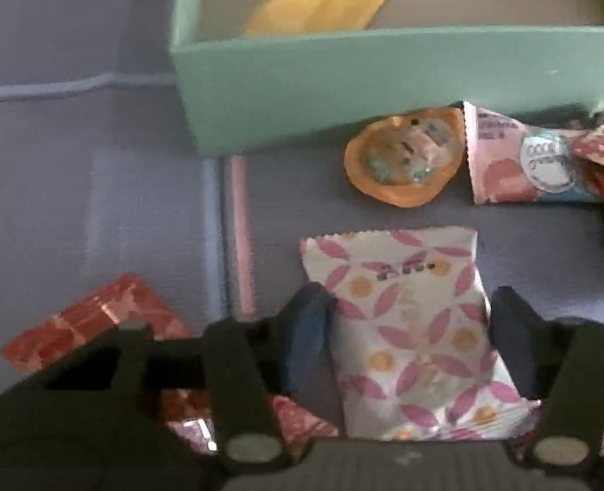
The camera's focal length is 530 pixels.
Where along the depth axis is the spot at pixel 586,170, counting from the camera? 18.3 centimeters.
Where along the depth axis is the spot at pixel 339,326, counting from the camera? 15.9 centimeters.
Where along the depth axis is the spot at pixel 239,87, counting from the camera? 17.0 centimeters.
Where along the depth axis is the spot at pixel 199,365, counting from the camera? 9.5 centimeters.
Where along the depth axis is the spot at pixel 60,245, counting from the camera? 18.3 centimeters.
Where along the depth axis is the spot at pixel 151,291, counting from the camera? 17.0 centimeters.
